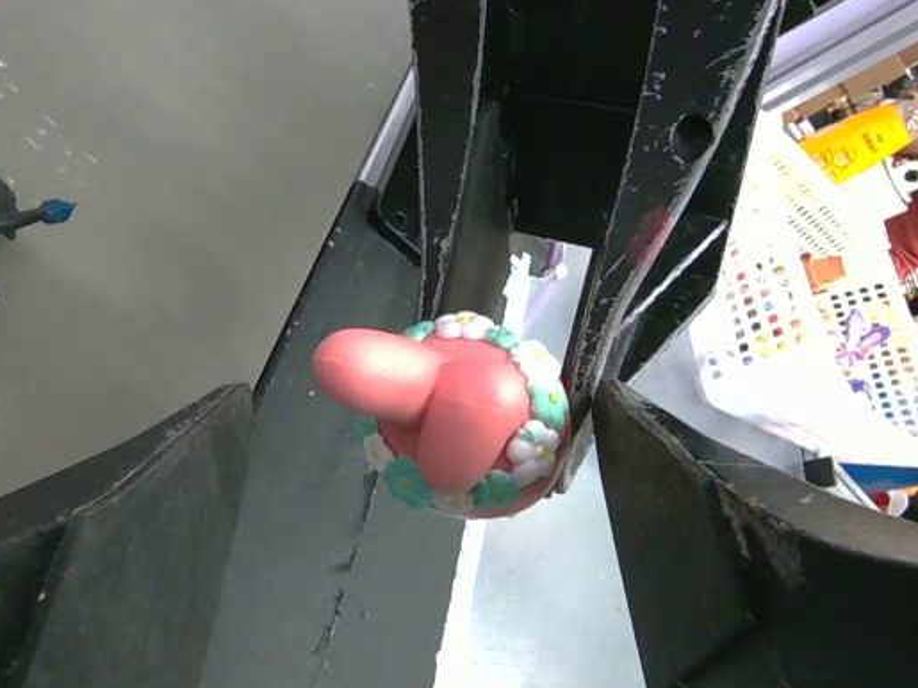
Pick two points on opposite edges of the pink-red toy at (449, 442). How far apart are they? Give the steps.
Real size ≈ 3.9 cm
Edge pixels: (431, 321), (460, 516)
Apparent size = √((460 - 431)² + (516 - 321)²) = 197 px
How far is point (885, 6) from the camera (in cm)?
58.1
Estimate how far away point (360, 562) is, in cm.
27.0
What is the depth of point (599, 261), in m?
0.149
